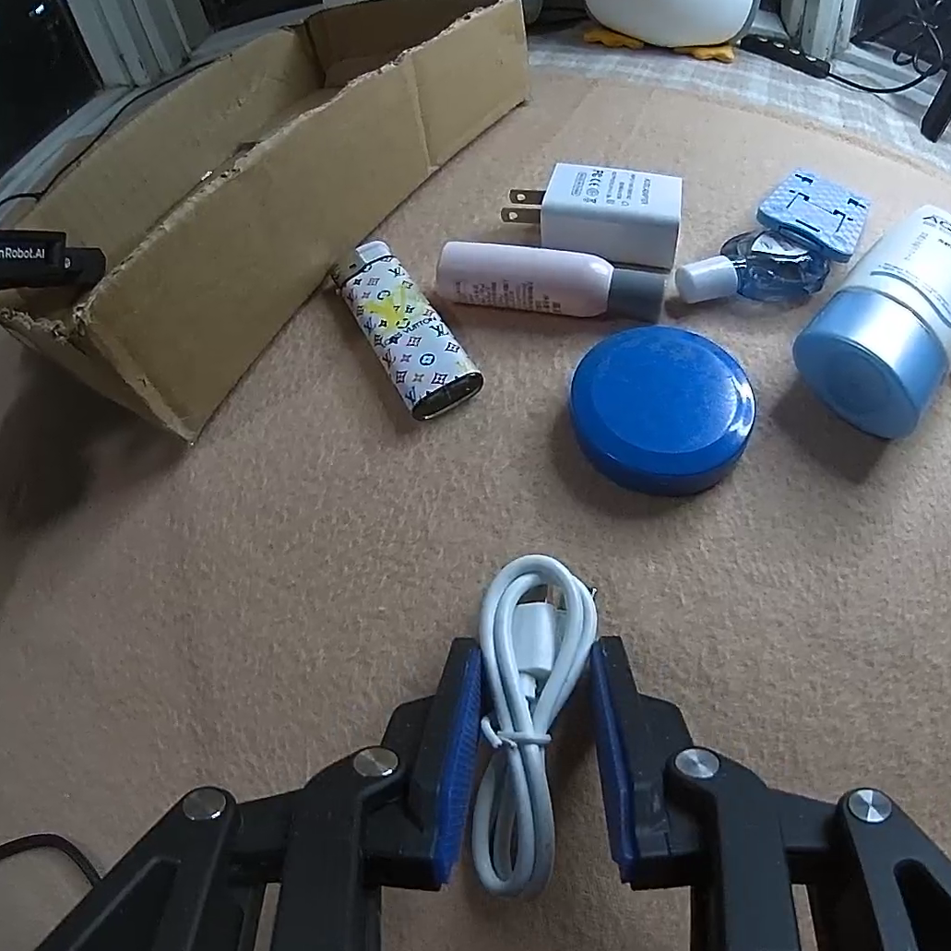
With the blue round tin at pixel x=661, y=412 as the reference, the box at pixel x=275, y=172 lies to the left in the picture.
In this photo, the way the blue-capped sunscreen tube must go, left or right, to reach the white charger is left.
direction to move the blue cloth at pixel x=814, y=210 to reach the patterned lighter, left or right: left
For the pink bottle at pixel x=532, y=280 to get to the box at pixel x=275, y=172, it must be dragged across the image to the left.
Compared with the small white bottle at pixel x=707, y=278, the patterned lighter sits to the left in the photo.
